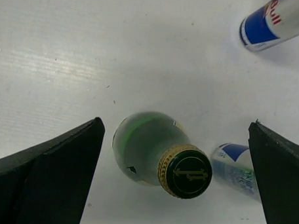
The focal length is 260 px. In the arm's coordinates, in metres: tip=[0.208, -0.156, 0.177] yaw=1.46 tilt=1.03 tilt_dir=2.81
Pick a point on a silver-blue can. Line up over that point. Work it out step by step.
Silver-blue can: pixel (234, 167)
Where the gripper would land: (156, 126)
Offset right in the image ≈ 0.097 m
Offset up in the image ≈ -0.043 m
Image right, in the arm's axes = (cos(yaw), sin(yaw)) = (cos(1.46), sin(1.46)) = (0.111, 0.994)
Image up, in the arm's axes = (-sin(yaw), cos(yaw)) = (-0.994, 0.111)
Move = offset right × image right + offset up × image up = 0.097 × (0.111, 0.994) + (-0.043) × (-0.994, 0.111) = (0.054, 0.092) m
Target = tip + move = (0.208, -0.156) + (0.054, 0.092) = (0.262, -0.064) m
Distance to move = √(0.054² + 0.092²) = 0.107 m
Lined up to begin with (within 0.02 m)? 0.107 ≥ 0.02, so no
